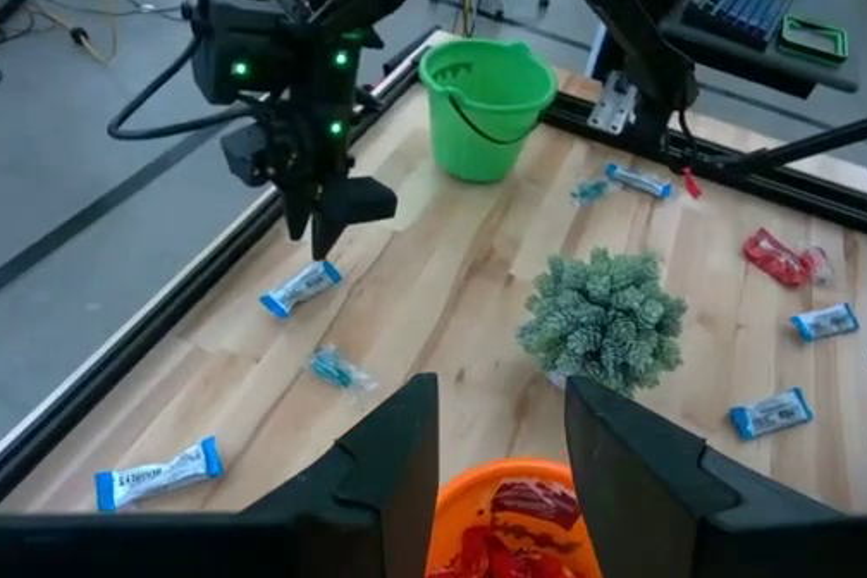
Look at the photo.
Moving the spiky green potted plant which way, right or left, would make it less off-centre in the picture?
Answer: left
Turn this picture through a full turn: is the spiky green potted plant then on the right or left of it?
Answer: right
